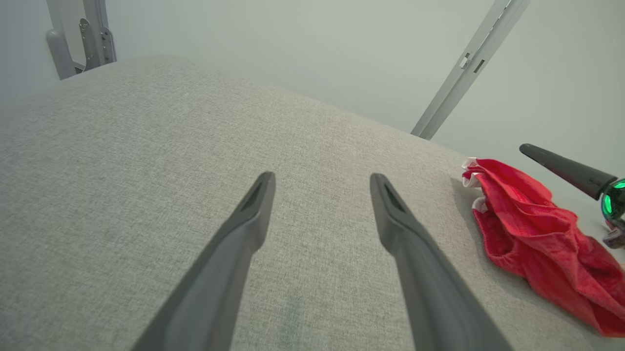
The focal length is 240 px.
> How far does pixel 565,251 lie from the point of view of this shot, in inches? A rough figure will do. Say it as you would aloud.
seven inches
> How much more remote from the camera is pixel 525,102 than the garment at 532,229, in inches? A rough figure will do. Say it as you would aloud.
seventeen inches
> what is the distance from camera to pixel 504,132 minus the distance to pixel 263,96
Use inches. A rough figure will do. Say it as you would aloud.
thirteen inches
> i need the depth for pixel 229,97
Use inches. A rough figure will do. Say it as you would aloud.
thirteen inches
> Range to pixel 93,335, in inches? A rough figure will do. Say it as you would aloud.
five inches
